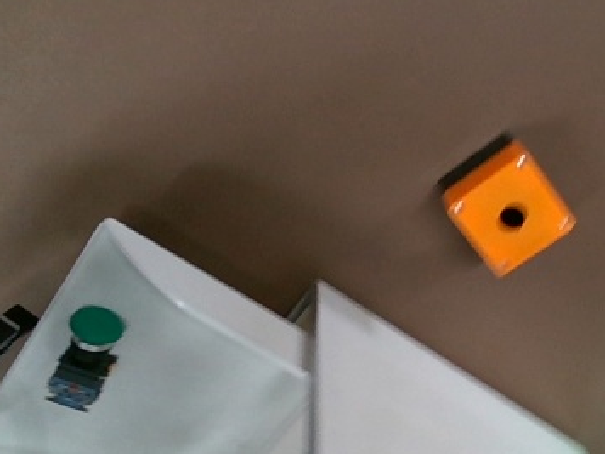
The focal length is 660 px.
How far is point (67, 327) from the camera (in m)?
0.504
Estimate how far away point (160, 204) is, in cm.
55.7
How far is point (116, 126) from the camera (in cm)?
52.5
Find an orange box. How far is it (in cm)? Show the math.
Location: (502, 201)
Endpoints: (464, 234), (544, 177)
Apparent size = sqrt((544 - 464)**2 + (234 - 177)**2) = 98 px
Physical size ~ 7.5 cm
Distance = focal length * physical size / apparent size = 660 * 7.5 / 98 = 50.5 cm
